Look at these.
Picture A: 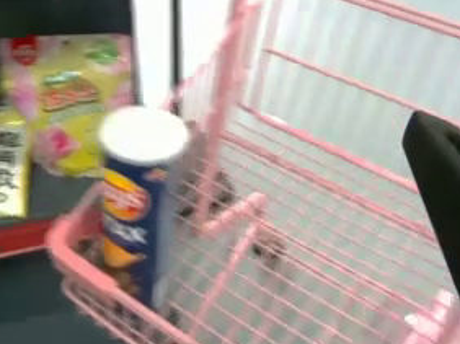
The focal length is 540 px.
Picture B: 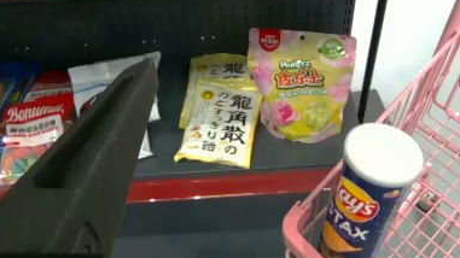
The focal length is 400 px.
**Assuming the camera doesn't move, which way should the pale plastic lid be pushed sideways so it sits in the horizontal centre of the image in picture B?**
left

